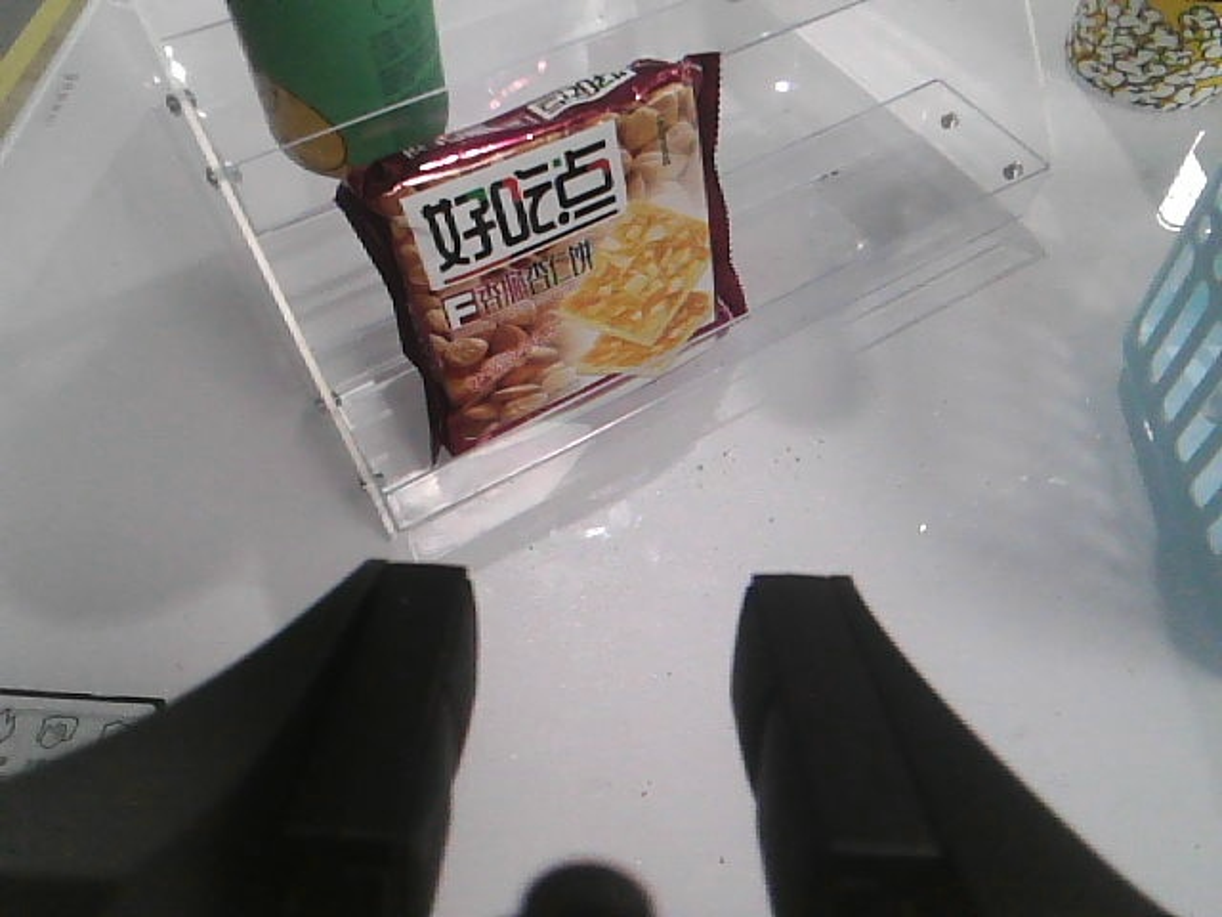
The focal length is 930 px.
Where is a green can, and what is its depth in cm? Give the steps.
Location: (333, 62)
Edges: (258, 87), (442, 87)
Size in the image = 442 − 258 = 184 px
True size ≈ 6.0 cm
Depth = focal length × true size ÷ size in the image = 930 × 6.0 ÷ 184 = 30.3 cm
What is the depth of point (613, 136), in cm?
32.4
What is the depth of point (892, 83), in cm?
52.9
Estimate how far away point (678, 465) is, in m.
0.389
